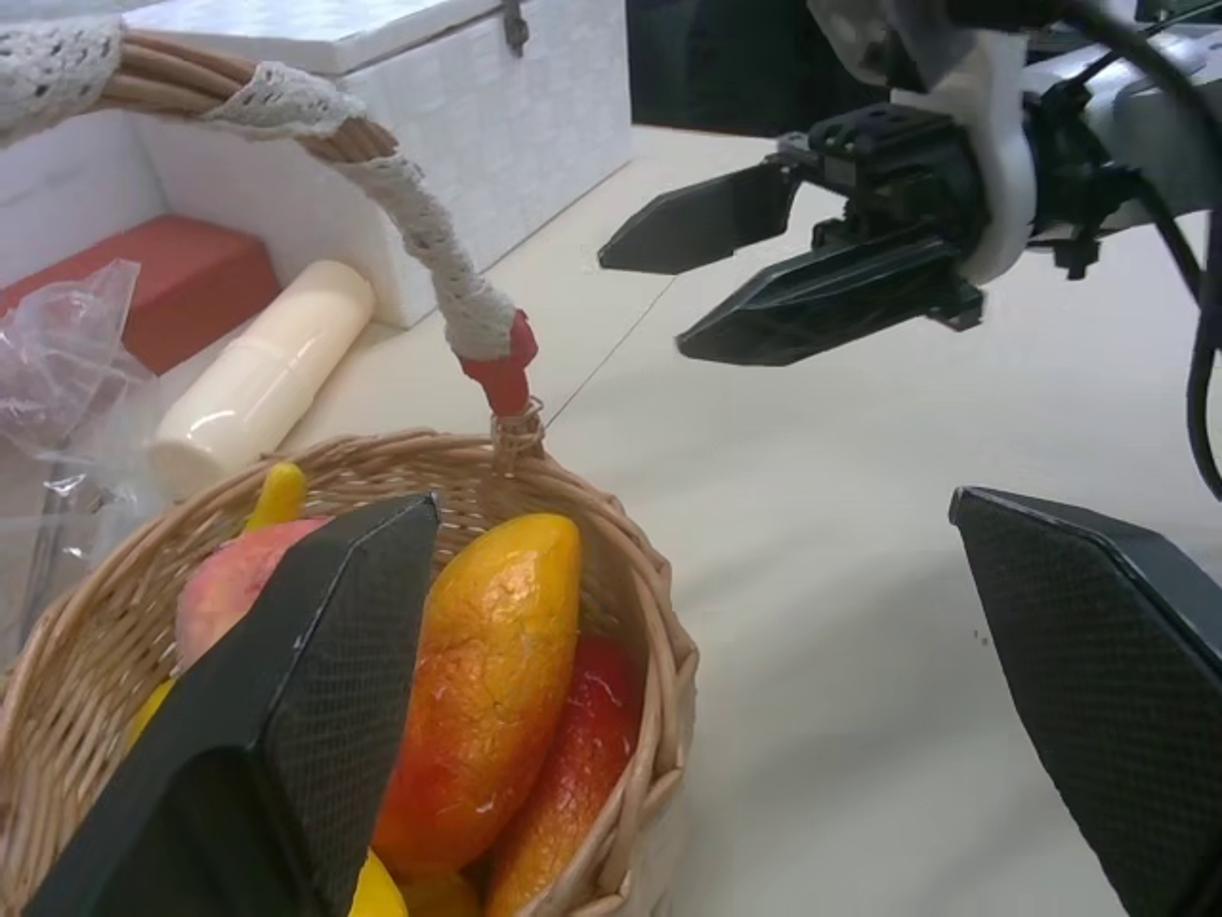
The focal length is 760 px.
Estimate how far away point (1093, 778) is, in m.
0.072
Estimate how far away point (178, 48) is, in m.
0.128
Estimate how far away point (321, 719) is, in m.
0.064
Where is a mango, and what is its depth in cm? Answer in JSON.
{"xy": [499, 631], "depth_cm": 22.0}
